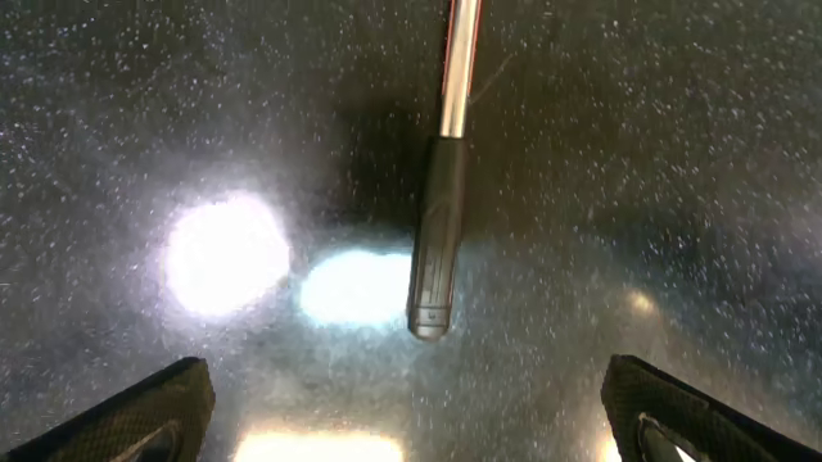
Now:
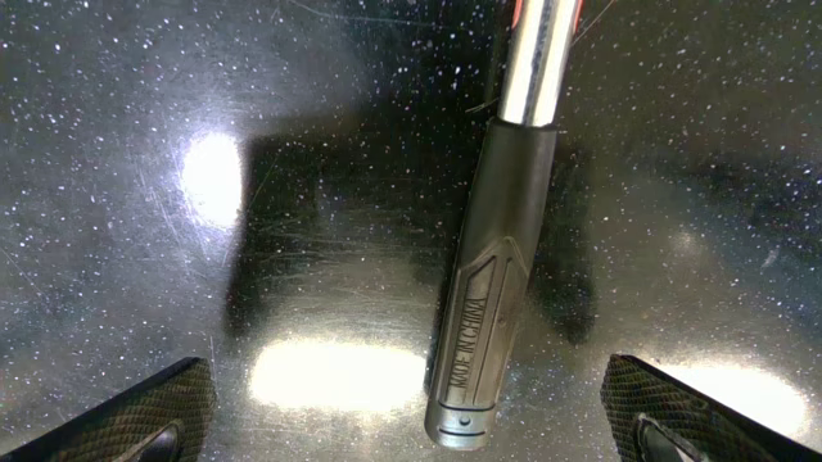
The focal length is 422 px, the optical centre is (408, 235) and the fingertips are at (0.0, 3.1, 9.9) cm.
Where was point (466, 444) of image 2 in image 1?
[434, 332]
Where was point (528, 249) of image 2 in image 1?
[457, 204]
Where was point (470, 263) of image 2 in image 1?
[428, 212]
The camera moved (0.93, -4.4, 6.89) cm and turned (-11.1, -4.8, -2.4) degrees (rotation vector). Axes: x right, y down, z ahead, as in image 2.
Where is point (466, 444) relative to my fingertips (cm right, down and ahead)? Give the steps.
Match in image 1: (434, 332)
Lens distortion: small
Corrected for the turn = (434, 332) rotated by (11.1, 4.8, 2.4) degrees = (466, 251)
Shift in y = 251 - 444 = -193 px
Pixels from centre = 251 - 235 = 16 px
Depth = (focal length * move down - pixels from centre * move ahead) / shift = (422 * (-4.4) - 16 * 6.89) / (-193) = (-1856.8 - 110.24) / (-193) = -1967.04 / (-193) = 10.2 cm
Right of the camera = (x - centre x) * depth / focal length = (466 - 408) * 10.2 / 422 = 1.4 cm
Down from the camera = (y - centre y) * depth / focal length = (444 - 235) * 10.2 / 422 = 5.1 cm
From the fingertips = (right, down, depth) - fingertips = (1.4, 5.1, 10.2) - (0.0, 3.1, 9.9) = (1.4, 2.0, 0.3) cm
Between the fingers? no
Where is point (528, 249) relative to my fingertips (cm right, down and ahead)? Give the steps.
Match in image 1: (457, 204)
Lens distortion: small
Corrected for the turn = (457, 204) rotated by (11.1, 4.8, 2.4) degrees = (499, 121)
Shift in y = 121 - 249 = -128 px
Pixels from centre = 121 - 235 = -114 px
Depth = (focal length * move down - pixels from centre * move ahead) / shift = (422 * (-4.4) - (-114) * 6.89) / (-128) = (-1856.8 - (-785.46)) / (-128) = -1071.34 / (-128) = 8.4 cm
Right of the camera = (x - centre x) * depth / focal length = (528 - 408) * 8.4 / 422 = 2.4 cm
Down from the camera = (y - centre y) * depth / focal length = (249 - 235) * 8.4 / 422 = 0.3 cm
From the fingertips = (right, down, depth) - fingertips = (2.4, 0.3, 8.4) - (0.0, 3.1, 9.9) = (2.4, -2.8, -1.5) cm
Between the fingers? no
